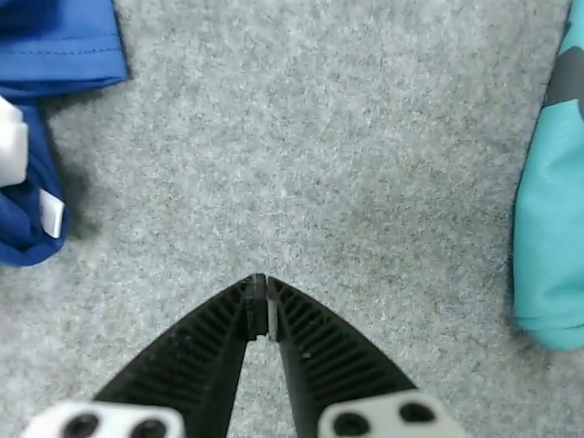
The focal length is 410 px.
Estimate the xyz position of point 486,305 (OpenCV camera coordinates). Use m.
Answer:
(0.090, 0.040, 0.184)

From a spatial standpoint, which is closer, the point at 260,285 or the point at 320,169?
the point at 260,285

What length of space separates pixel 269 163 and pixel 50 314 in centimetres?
11.2

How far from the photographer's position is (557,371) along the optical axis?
18.9 cm

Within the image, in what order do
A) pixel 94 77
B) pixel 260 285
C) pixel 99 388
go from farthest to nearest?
pixel 99 388
pixel 94 77
pixel 260 285

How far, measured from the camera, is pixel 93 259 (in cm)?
17.4

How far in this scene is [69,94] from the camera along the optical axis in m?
0.167

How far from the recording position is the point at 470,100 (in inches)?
6.82

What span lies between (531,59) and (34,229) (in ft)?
0.685

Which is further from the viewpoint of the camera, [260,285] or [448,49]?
[448,49]

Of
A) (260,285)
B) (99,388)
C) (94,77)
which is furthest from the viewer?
(99,388)

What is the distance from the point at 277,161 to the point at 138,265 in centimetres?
7.3

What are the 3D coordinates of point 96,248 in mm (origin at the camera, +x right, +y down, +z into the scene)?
(-78, 14, 174)

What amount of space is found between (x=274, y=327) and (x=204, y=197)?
74 millimetres

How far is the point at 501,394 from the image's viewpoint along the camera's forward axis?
0.620 feet

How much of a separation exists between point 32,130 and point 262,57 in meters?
0.092

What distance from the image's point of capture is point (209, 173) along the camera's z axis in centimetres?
17.2

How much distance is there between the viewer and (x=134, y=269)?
176 millimetres

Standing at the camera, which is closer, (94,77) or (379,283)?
(94,77)

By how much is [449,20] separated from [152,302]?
0.170 metres

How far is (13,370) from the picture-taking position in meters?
0.178

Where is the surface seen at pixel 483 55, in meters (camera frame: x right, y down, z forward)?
(0.083, -0.066, 0.172)

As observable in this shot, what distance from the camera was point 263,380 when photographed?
184mm
